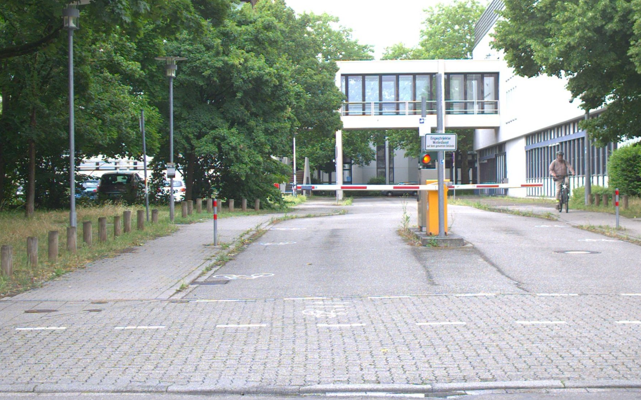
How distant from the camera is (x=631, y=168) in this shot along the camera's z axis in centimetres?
4563

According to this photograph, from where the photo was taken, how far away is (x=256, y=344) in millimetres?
11489

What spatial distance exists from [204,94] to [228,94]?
2679 mm

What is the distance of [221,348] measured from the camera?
36.6ft

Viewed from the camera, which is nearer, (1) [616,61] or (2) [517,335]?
(2) [517,335]

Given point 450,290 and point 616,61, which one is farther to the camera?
point 616,61

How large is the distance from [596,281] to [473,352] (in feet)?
20.0

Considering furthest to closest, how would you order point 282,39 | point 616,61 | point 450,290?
1. point 282,39
2. point 616,61
3. point 450,290

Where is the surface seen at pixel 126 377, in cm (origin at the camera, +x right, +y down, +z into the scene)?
(-153, 139, 978)

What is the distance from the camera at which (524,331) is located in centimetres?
1209

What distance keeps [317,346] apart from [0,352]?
286cm

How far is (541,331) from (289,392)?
3.68m

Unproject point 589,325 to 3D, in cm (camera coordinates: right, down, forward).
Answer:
(271, 126, 1248)

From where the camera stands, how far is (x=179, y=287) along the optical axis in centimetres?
1633

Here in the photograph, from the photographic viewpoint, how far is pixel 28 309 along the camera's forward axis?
46.3 feet

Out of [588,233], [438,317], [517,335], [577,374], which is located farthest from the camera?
[588,233]

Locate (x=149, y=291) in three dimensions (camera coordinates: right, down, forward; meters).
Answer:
(-2.19, 1.16, 15.87)

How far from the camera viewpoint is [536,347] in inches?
438

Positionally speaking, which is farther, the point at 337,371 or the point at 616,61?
the point at 616,61

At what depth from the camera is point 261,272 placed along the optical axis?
1860 cm

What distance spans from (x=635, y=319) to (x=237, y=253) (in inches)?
417

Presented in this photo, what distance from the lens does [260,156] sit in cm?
4286

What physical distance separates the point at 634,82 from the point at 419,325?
87.6 feet
